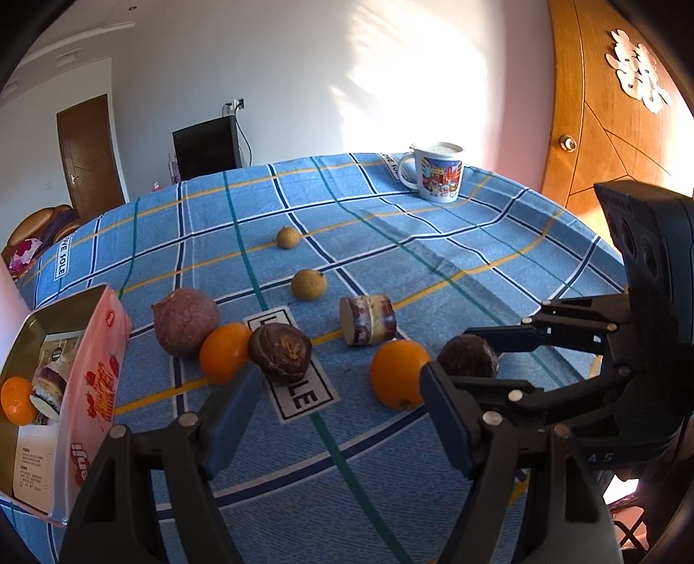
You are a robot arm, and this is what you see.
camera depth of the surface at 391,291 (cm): 22.3
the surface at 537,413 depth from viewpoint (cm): 8.0
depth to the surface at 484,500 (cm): 4.0
